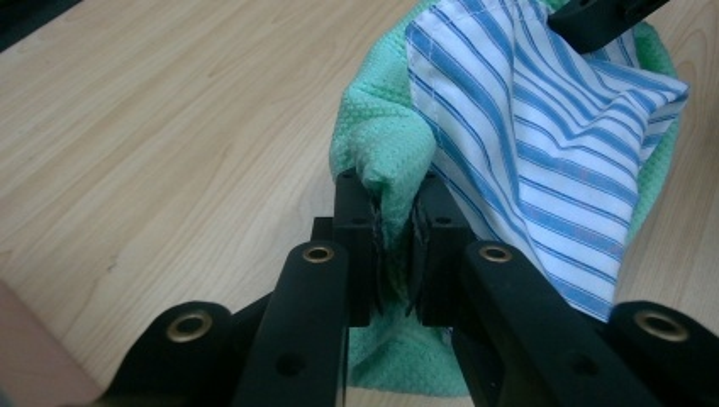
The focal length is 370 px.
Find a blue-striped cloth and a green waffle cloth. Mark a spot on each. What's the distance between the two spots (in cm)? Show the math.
Blue-striped cloth: at (550, 117), depth ~ 11.5 cm
Green waffle cloth: at (402, 362), depth ~ 9.7 cm
Offset in the image plane ~ 8.4 cm
Depth offset = 11.5 - 9.7 = 1.8 cm
Distance = sqrt(offset in the image plane**2 + depth offset**2) = sqrt(8.4**2 + 1.8**2) = 8.6 cm
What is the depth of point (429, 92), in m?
0.10
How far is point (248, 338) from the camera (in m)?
0.07
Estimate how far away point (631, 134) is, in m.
0.11
